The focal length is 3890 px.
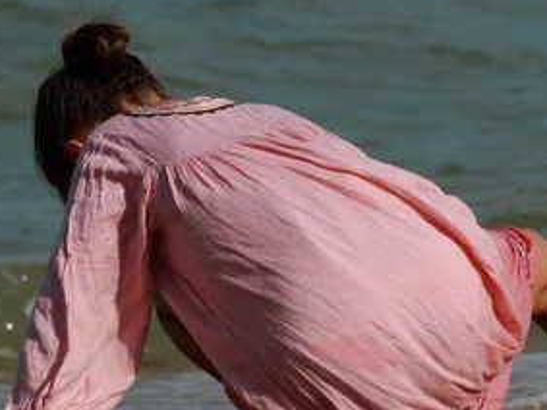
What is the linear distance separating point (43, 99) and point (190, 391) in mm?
4287

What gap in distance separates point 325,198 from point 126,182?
0.32m

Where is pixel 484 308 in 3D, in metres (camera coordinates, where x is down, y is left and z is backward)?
(0.17, -0.34, -6.31)

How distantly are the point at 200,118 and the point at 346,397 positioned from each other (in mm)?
545

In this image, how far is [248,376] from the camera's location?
20.8ft

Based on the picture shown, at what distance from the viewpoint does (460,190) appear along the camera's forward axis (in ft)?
53.1

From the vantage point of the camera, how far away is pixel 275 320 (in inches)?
245

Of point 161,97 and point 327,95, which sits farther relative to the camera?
point 327,95

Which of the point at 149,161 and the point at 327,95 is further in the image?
the point at 327,95

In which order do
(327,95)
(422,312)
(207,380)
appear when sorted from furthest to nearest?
(327,95)
(207,380)
(422,312)

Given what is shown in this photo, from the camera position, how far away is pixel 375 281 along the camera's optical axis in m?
6.19

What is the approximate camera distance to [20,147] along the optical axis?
58.8ft

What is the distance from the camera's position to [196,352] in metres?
6.77

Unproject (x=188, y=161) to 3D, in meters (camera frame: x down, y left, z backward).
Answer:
(-0.07, 0.14, -6.29)

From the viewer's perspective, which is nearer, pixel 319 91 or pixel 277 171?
pixel 277 171

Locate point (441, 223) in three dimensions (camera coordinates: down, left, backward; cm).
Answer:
(3, -27, -634)

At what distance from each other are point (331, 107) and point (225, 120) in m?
13.2

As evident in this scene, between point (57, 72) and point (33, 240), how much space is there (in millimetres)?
7874

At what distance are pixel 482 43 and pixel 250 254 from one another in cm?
1570

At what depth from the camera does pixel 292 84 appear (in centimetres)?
2053

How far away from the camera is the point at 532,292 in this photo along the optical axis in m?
6.57

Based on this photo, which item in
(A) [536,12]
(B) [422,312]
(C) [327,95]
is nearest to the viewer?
(B) [422,312]

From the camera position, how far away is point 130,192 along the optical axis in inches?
249
